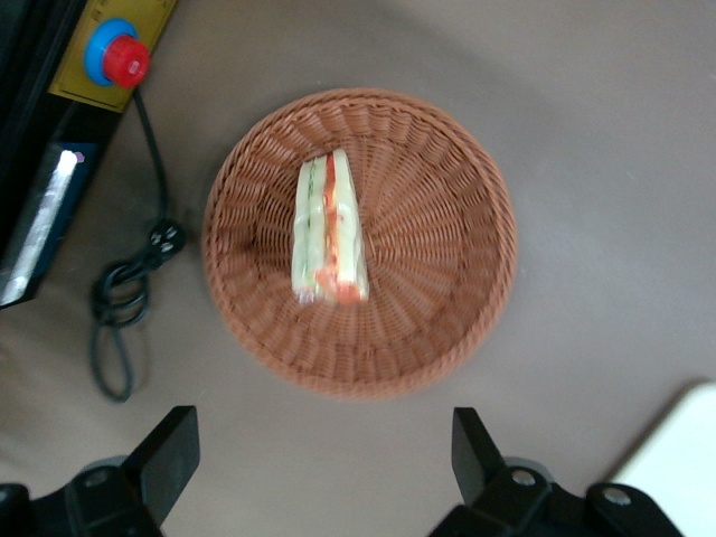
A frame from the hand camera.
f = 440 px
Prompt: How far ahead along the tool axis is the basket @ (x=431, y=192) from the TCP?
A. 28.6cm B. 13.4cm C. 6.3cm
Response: A

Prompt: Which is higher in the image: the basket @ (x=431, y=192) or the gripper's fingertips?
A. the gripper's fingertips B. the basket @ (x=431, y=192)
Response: B

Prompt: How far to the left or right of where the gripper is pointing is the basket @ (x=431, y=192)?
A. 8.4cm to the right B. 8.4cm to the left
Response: A

